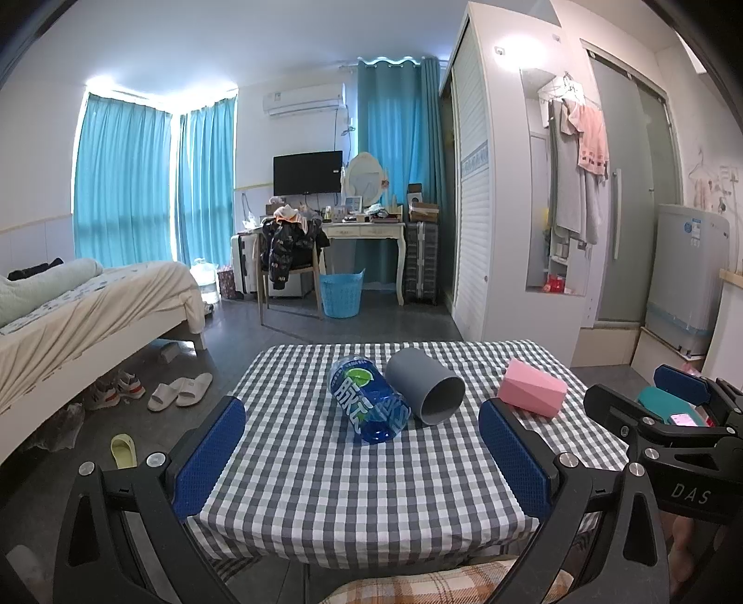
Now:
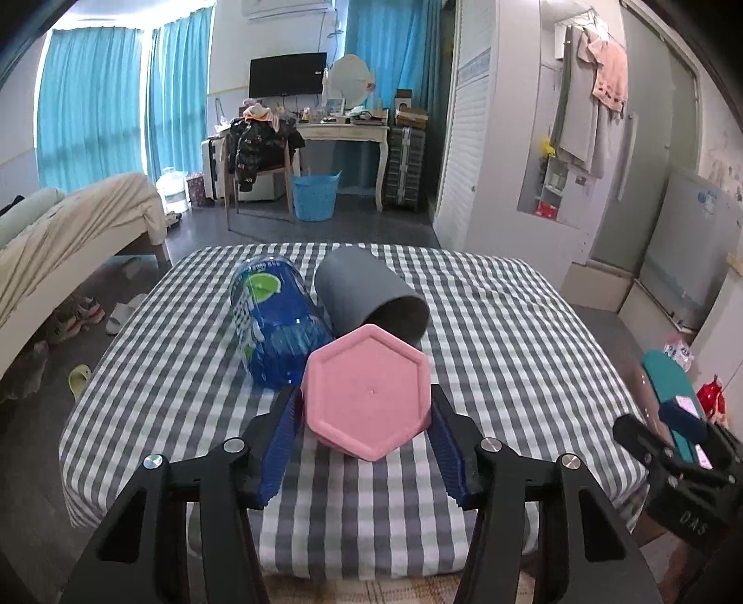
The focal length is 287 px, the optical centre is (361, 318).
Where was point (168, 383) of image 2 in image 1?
[285, 443]
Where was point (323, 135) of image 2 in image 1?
[345, 234]
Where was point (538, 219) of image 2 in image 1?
[547, 295]
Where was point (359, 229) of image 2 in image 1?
[384, 324]
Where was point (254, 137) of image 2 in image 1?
[286, 238]
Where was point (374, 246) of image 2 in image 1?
[416, 345]
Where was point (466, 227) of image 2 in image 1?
[483, 315]
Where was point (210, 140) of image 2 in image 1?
[239, 235]
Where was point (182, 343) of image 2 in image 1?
[288, 417]
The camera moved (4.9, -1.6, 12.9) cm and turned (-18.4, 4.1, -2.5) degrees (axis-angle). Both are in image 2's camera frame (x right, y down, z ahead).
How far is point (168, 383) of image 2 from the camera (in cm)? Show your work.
Match in image 1: (285, 443)
Lens distortion: too large to triangulate
Estimated depth ≈ 20.1 cm
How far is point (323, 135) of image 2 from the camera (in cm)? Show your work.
Match in image 1: (345, 234)
Lens distortion: too large to triangulate
Estimated depth ≈ 187.0 cm
